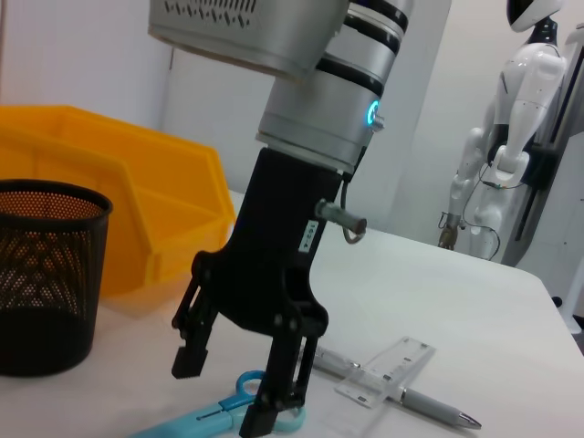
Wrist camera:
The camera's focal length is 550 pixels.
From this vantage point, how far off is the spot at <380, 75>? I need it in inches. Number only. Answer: 10.4
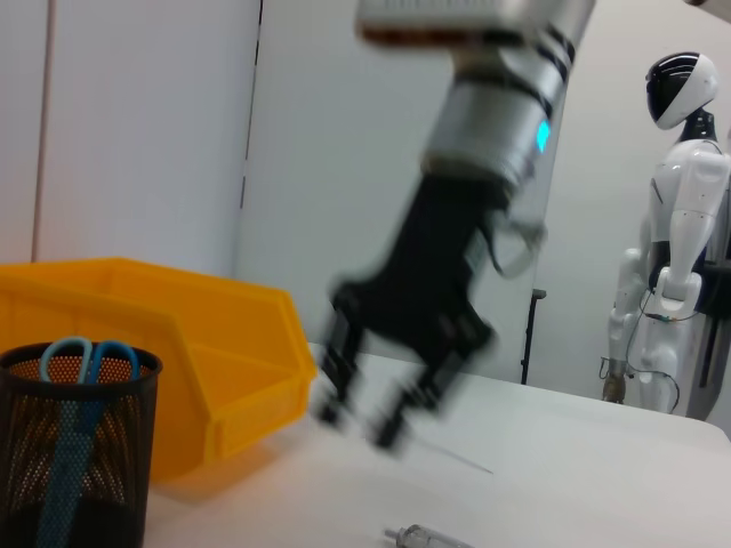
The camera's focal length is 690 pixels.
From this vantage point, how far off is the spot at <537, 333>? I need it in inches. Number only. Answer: 106.8
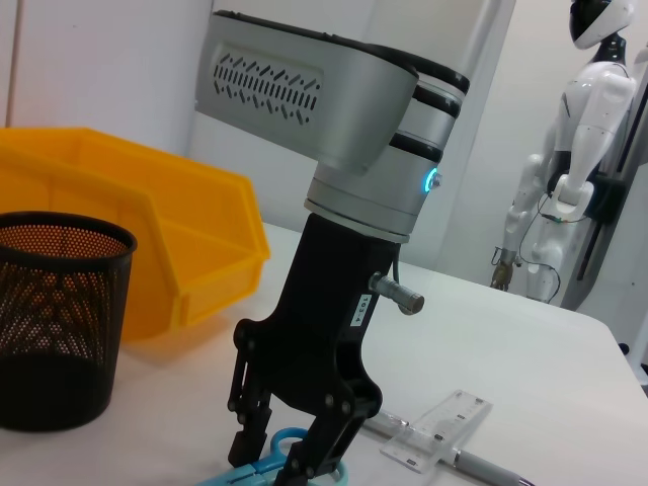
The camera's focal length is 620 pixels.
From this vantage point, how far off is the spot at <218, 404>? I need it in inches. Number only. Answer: 16.0
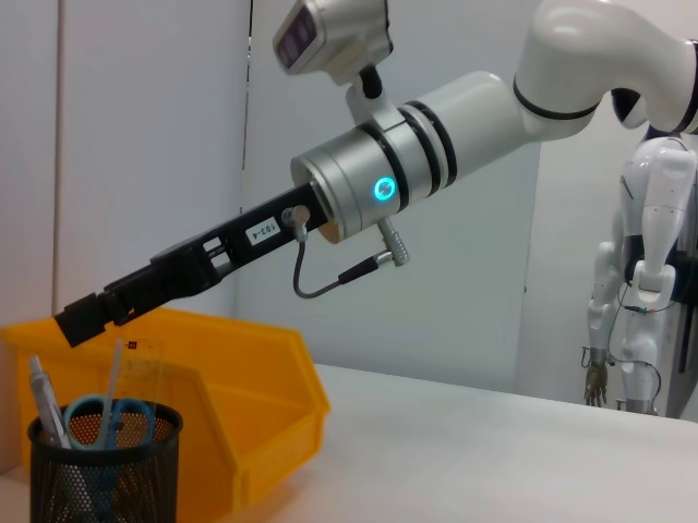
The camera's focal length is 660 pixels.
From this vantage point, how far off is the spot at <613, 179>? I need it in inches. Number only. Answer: 100.3
